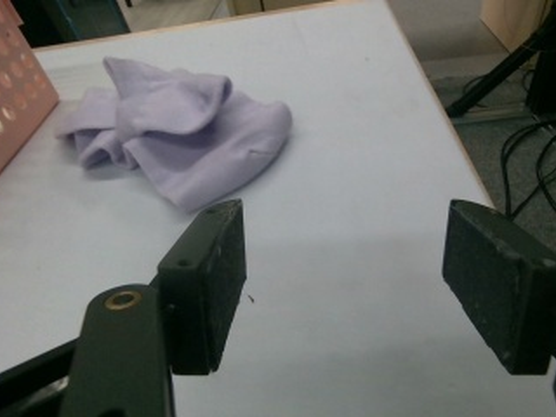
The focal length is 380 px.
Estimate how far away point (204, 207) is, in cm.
18.9
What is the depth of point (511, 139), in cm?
117.5
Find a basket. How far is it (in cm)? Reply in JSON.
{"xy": [2, 94], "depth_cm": 24.3}
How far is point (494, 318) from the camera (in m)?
0.080
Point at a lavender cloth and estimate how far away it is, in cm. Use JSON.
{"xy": [176, 125], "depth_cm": 19.3}
